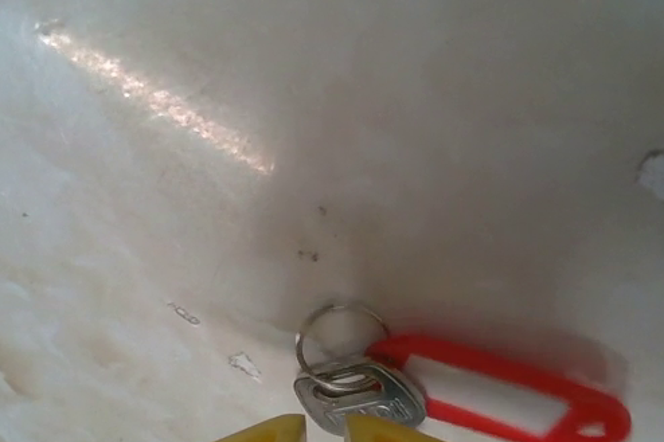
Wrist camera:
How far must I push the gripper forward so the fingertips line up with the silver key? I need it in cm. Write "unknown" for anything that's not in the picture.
1.2 cm
